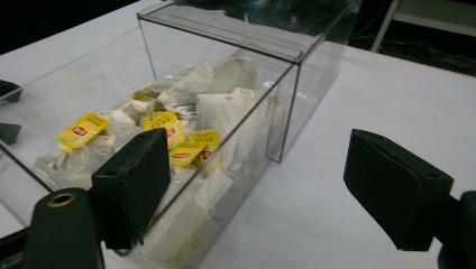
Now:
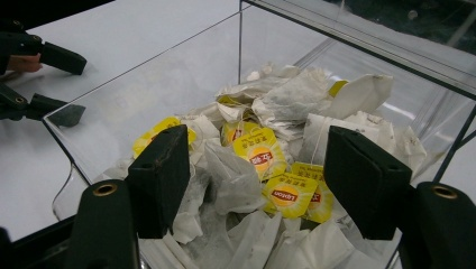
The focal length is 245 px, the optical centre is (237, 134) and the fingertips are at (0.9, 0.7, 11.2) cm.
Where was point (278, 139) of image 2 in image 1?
[181, 119]
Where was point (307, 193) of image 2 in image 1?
[197, 150]
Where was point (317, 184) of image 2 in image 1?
[206, 143]
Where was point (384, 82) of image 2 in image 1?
[246, 63]
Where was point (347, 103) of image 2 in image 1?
[225, 82]
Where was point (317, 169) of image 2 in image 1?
[206, 133]
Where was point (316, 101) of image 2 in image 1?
[207, 86]
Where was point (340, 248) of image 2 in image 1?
[221, 182]
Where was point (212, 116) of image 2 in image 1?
[128, 109]
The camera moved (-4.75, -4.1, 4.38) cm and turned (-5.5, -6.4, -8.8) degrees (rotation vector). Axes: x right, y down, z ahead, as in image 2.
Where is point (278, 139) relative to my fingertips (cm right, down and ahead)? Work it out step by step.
In image 1: (181, 119)
Lens distortion: small
With the camera's turn undone = (181, 119) rotated by (5.5, 6.4, 8.8) degrees = (213, 89)
Disparity in x = 213 - 278 = -65 px
Pixels from centre = 213 - 237 = -24 px
Depth = (focal length · move right - pixels from centre · move ahead) / disparity = (245 · (-4.75) - (-24) · 4.38) / (-65) = (-1163.75 - (-105.12)) / (-65) = -1058.63 / (-65) = 16.3 cm
Right of the camera = (x - centre x) · depth / focal length = (278 - 237) · 16.3 / 245 = 2.7 cm
Down from the camera = (y - centre y) · depth / focal length = (139 - 134) · 16.3 / 245 = 0.3 cm
From the fingertips = (right, down, depth) - fingertips = (2.7, 0.3, 16.3) - (0.9, 0.7, 11.2) = (1.8, -0.4, 5.1) cm
Would the fingertips close on that exact spot? no
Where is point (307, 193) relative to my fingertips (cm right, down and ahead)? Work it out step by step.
In image 1: (197, 150)
Lens distortion: small
With the camera's turn undone = (197, 150) rotated by (5.5, 6.4, 8.8) degrees = (224, 122)
Disparity in x = 224 - 307 = -83 px
Pixels from centre = 224 - 237 = -13 px
Depth = (focal length · move right - pixels from centre · move ahead) / disparity = (245 · (-4.75) - (-13) · 4.38) / (-83) = (-1163.75 - (-56.94)) / (-83) = -1106.81 / (-83) = 13.3 cm
Right of the camera = (x - centre x) · depth / focal length = (307 - 237) · 13.3 / 245 = 3.8 cm
Down from the camera = (y - centre y) · depth / focal length = (193 - 134) · 13.3 / 245 = 3.2 cm
From the fingertips = (right, down, depth) - fingertips = (3.8, 3.2, 13.3) - (0.9, 0.7, 11.2) = (2.9, 2.5, 2.1) cm
Would the fingertips close on that exact spot? no
